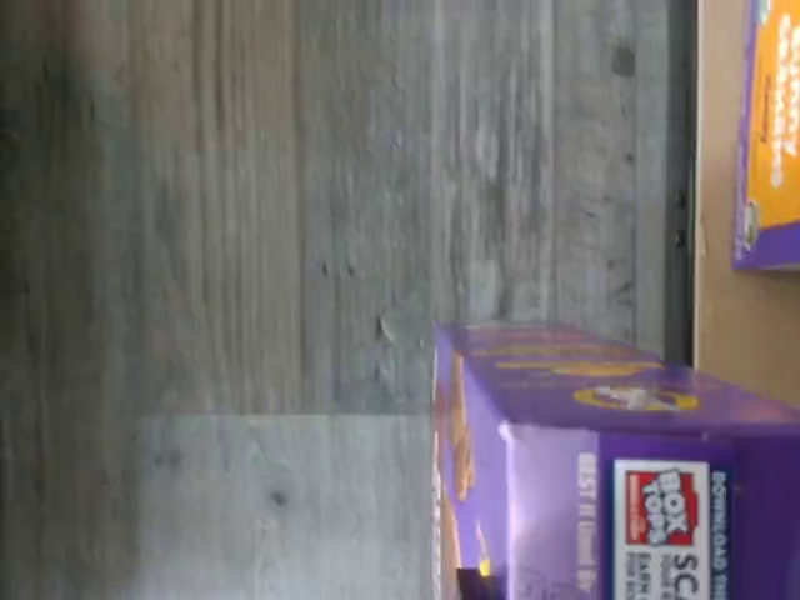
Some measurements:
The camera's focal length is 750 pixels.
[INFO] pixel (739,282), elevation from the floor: 6.9 centimeters
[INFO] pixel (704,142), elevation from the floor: 6.7 centimeters
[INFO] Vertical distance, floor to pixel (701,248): 6.7 centimeters
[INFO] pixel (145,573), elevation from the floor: 0.0 centimeters
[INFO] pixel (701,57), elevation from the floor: 6.7 centimeters
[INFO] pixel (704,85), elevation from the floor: 6.7 centimeters
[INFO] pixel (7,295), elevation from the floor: 0.0 centimeters
